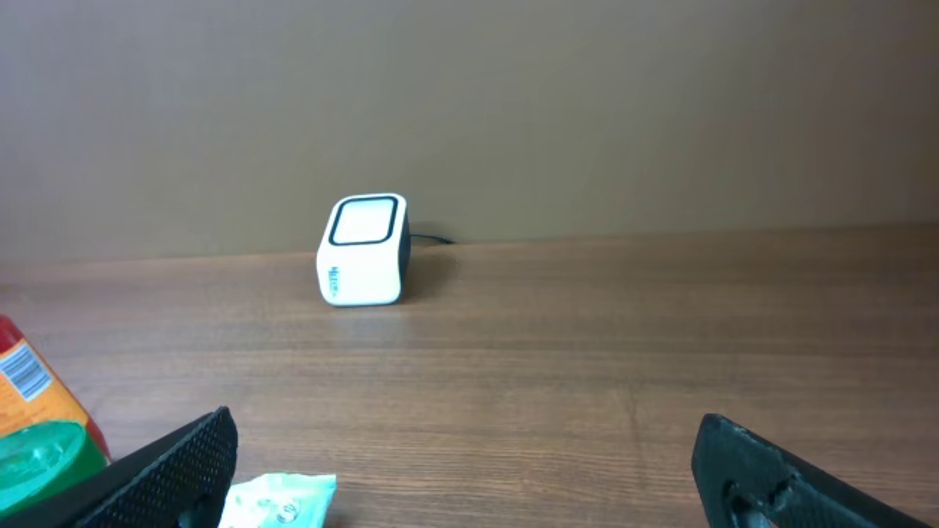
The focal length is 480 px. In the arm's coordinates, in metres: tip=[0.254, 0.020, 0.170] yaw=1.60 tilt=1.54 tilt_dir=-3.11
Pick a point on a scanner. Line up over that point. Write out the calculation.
Scanner: pixel (364, 251)
Going straight down, the gripper lands: below the picture
Error right in the picture ≈ -0.120 m
Error up in the picture ≈ 0.387 m
Picture right, in the arm's axes = (cos(yaw), sin(yaw)) = (cos(1.60), sin(1.60)) = (-0.029, 1.000)
Picture up, in the arm's axes = (-sin(yaw), cos(yaw)) = (-1.000, -0.029)
Move = error right × picture right + error up × picture up = -0.120 × (-0.029, 1.000) + 0.387 × (-1.000, -0.029) = (-0.384, -0.131) m
Target = tip + move = (0.254, 0.020) + (-0.384, -0.131) = (-0.130, -0.111) m
Length of the move = √((-0.384)² + (-0.131)²) = 0.406 m
Lined up before moving (within 0.02 m)? 0.406 ≥ 0.02, so no
